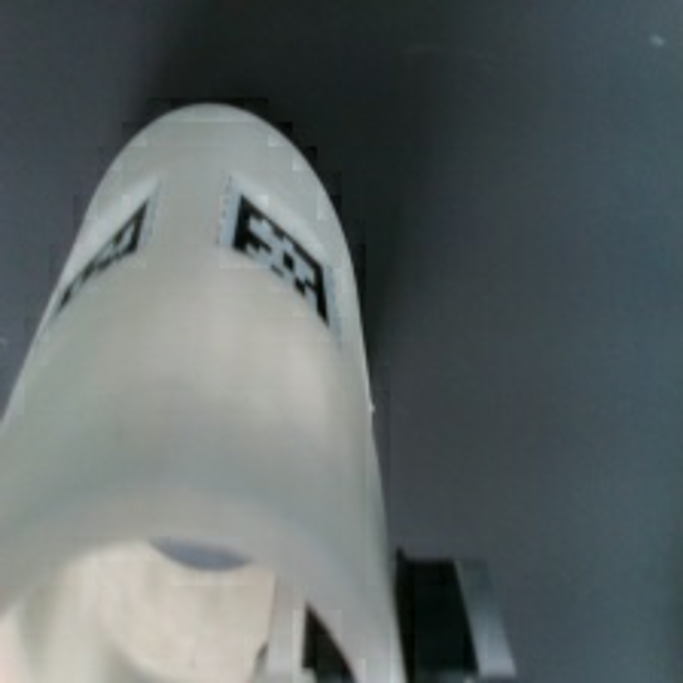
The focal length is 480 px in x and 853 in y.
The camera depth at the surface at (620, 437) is 164 mm.
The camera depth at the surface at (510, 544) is 172 mm.
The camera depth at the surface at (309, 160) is 149 mm.
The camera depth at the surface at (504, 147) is 147 mm.
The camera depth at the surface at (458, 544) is 173 mm.
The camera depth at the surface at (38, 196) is 153 mm.
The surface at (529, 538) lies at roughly 172 mm from the camera.
